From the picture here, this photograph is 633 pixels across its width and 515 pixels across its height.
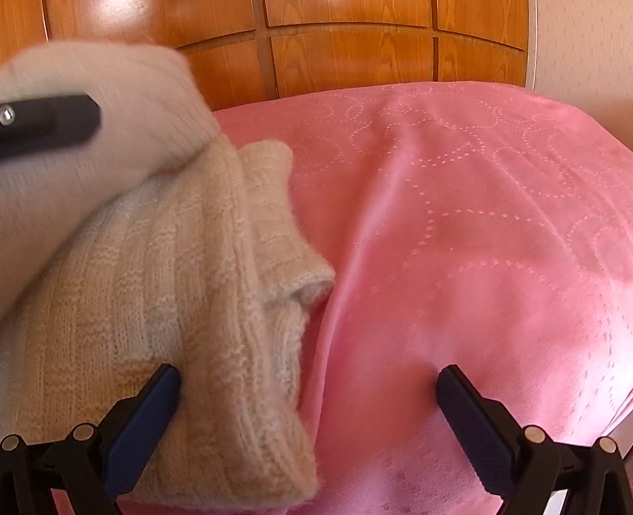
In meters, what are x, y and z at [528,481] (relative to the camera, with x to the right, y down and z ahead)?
(0.048, 0.048, 0.043)

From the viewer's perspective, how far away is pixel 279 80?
54.0cm

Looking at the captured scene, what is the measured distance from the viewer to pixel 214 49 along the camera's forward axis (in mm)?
457

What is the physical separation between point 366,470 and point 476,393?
0.043 m

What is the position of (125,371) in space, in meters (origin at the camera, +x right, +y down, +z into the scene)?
(-0.075, 0.043, 0.099)

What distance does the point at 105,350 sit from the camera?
0.103m

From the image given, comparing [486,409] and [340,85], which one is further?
[340,85]

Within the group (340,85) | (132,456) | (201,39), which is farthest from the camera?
(340,85)

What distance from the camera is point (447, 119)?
34.5cm

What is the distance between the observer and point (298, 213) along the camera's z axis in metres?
0.199

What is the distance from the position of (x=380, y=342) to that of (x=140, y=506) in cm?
11.2

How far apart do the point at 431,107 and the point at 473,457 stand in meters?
0.435

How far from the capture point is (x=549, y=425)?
76mm

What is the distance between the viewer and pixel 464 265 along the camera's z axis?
0.446ft

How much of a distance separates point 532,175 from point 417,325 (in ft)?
0.724

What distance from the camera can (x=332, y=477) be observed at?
0.079 m

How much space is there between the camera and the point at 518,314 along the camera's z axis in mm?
112

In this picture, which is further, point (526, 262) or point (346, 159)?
point (346, 159)

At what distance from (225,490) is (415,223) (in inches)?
6.04

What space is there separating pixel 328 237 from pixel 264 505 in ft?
0.422

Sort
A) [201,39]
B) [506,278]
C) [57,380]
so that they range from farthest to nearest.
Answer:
1. [201,39]
2. [506,278]
3. [57,380]

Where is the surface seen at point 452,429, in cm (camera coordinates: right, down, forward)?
(4.6, 5.6, 8.4)

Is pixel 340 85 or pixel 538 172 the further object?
pixel 340 85
